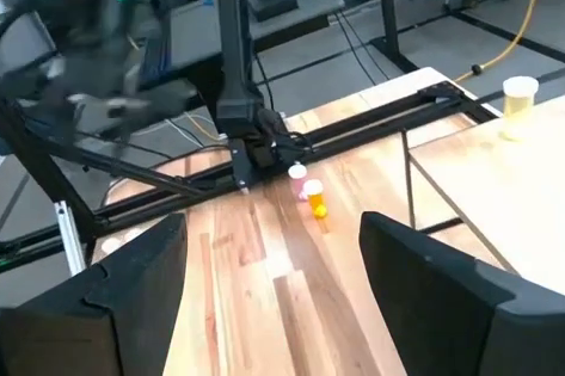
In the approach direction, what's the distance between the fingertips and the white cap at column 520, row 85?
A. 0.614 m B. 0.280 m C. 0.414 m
B

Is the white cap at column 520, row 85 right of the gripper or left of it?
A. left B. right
B

